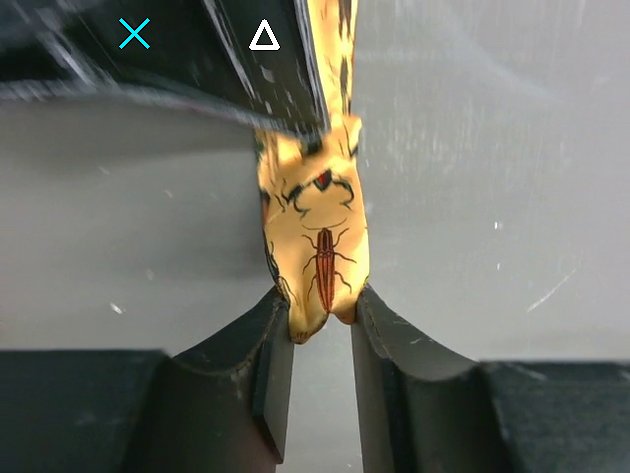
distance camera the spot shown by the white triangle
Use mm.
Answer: 115
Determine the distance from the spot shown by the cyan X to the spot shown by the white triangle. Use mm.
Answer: 36
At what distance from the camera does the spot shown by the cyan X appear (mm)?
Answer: 103
